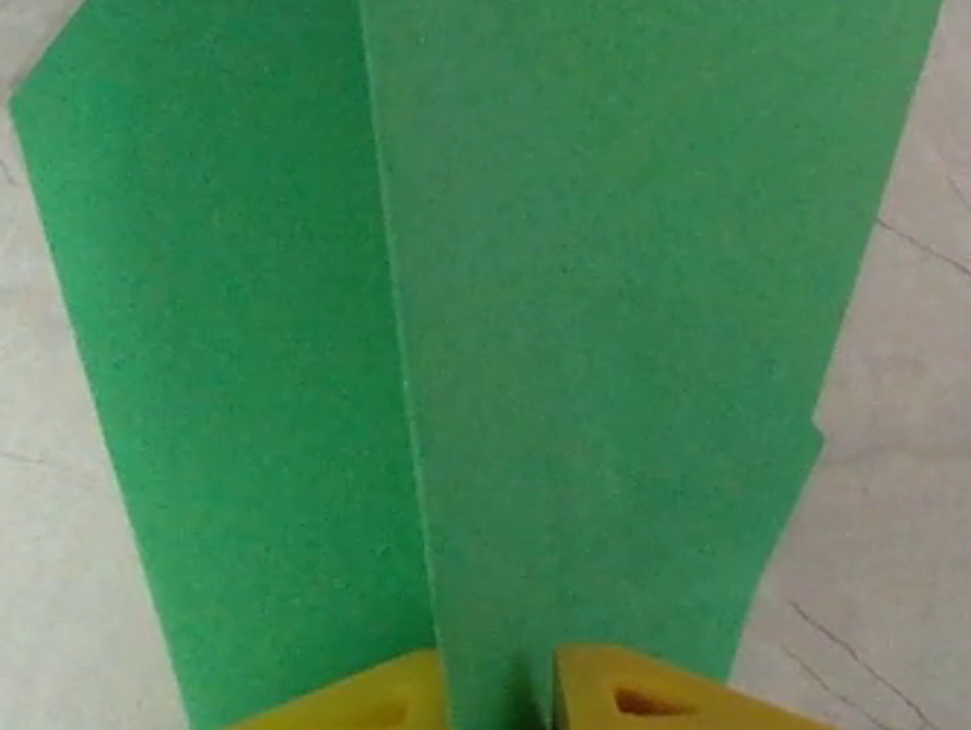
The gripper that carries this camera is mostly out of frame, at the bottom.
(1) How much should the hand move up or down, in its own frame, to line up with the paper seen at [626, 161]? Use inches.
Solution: Go 1.2 in up.
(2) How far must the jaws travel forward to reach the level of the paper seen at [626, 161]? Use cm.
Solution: Approx. 4.7 cm.
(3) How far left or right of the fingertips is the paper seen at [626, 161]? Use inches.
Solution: Probably 0.5 in to the right.
